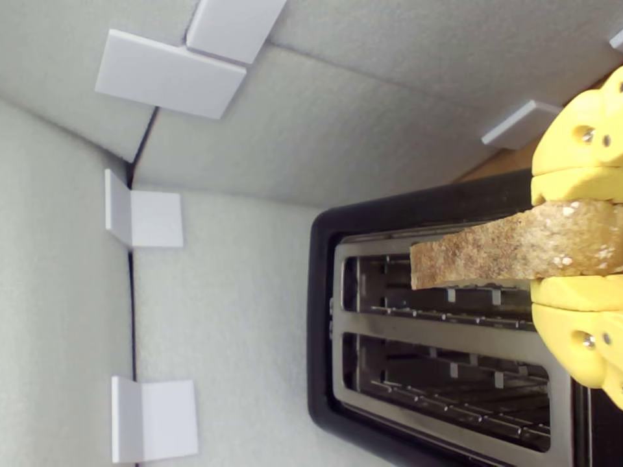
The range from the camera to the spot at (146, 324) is 19 in.
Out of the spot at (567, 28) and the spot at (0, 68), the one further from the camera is the spot at (567, 28).
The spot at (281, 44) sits 17 in from the camera.
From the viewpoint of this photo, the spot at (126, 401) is 17 in away.
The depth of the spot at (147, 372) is 18 in.
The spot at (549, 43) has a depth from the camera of 19 in.
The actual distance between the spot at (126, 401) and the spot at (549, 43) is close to 20 in.
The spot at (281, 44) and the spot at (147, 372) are 13 in apart.
